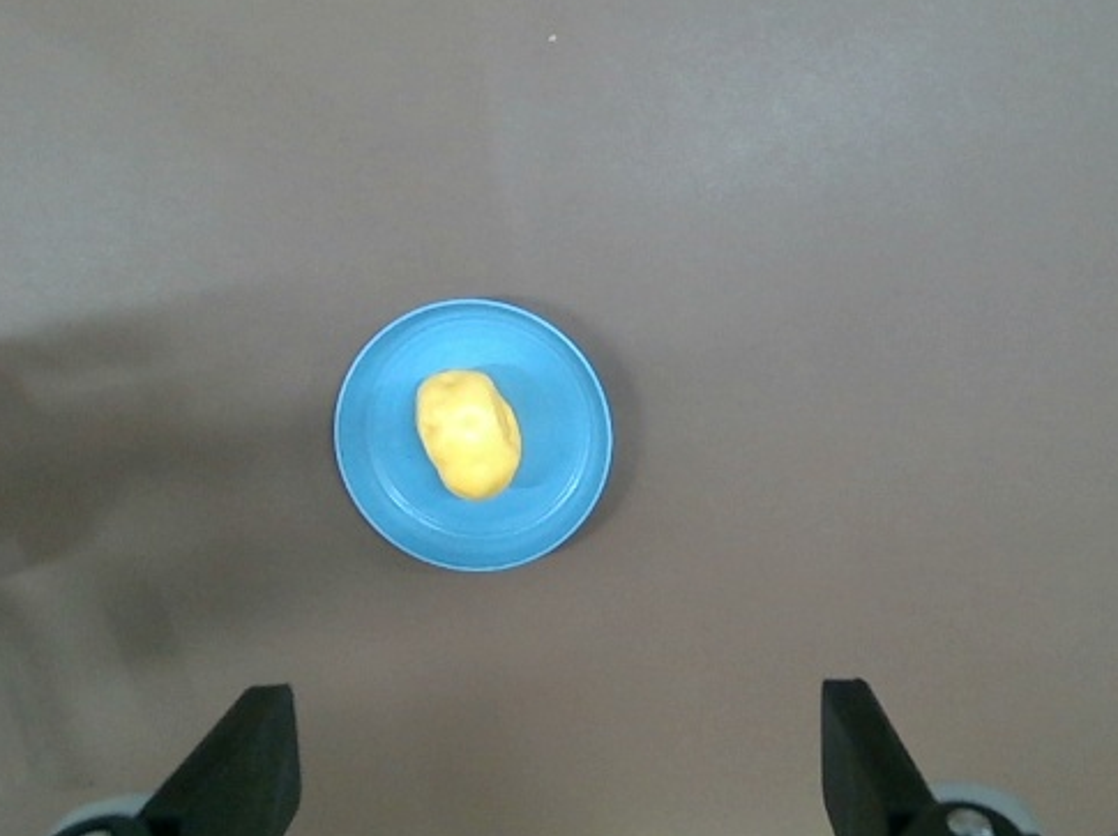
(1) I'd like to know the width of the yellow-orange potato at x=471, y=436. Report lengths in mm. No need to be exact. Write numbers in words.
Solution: Sixty-two millimetres
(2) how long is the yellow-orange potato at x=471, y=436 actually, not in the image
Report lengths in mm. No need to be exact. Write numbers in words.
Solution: Eighty-eight millimetres
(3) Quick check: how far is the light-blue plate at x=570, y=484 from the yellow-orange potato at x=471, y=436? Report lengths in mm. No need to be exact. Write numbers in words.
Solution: Ninety millimetres
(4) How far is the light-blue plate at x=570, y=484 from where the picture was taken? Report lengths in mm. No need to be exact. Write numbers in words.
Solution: Six hundred forty millimetres
